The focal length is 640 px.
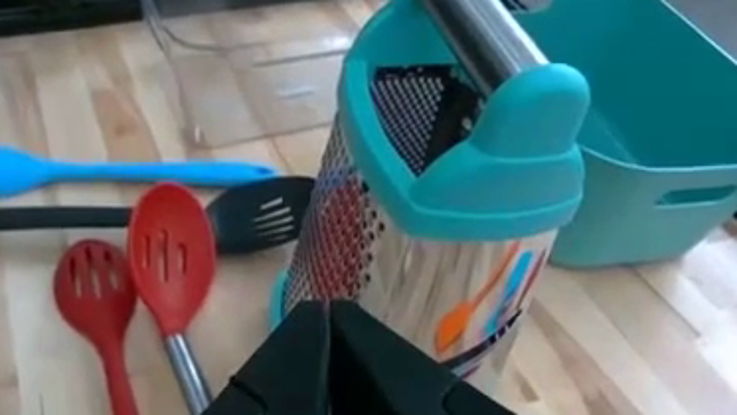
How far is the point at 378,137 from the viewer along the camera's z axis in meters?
0.26

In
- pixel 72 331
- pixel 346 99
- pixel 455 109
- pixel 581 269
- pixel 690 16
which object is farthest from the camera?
pixel 690 16

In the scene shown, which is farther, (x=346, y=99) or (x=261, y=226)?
(x=261, y=226)

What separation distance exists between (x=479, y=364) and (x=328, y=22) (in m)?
0.51

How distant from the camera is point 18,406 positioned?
35.2 centimetres

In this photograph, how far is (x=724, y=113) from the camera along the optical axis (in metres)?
0.54

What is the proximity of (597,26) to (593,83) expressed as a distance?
54mm

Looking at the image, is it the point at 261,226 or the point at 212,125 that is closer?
the point at 261,226

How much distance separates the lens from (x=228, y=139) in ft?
1.82

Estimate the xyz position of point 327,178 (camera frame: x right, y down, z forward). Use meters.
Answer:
(-0.021, -0.014, 0.317)

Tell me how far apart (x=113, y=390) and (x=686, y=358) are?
0.39 m

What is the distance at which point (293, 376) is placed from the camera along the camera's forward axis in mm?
76

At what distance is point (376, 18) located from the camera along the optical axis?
29.1 centimetres

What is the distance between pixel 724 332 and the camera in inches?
19.59

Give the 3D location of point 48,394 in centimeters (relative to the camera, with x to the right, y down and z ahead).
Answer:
(-19.2, 11.2, 36.1)

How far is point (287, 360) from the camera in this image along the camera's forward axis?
80 mm

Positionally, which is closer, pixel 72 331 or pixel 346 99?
pixel 346 99

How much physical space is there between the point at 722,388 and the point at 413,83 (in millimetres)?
312

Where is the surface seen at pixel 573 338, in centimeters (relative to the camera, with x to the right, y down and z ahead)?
(14.1, 9.2, 46.9)

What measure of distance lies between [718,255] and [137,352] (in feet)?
1.50

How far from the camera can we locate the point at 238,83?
24.21 inches

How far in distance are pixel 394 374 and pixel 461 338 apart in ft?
0.72

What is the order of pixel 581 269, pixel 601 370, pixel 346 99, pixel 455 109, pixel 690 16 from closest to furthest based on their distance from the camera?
1. pixel 346 99
2. pixel 455 109
3. pixel 601 370
4. pixel 581 269
5. pixel 690 16
